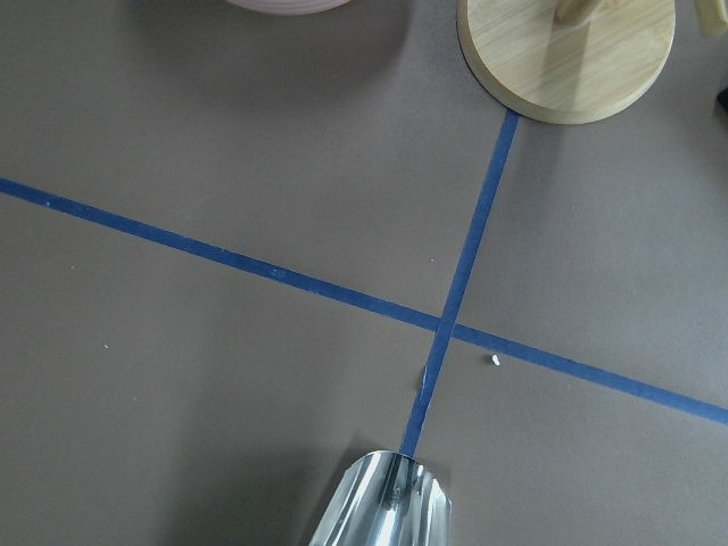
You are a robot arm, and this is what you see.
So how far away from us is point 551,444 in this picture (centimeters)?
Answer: 35.2
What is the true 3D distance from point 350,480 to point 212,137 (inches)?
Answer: 9.8
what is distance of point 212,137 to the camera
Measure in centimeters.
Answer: 36.7
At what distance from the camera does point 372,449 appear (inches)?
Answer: 13.8
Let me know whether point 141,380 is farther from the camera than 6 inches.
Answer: Yes
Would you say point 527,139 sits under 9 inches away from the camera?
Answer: No
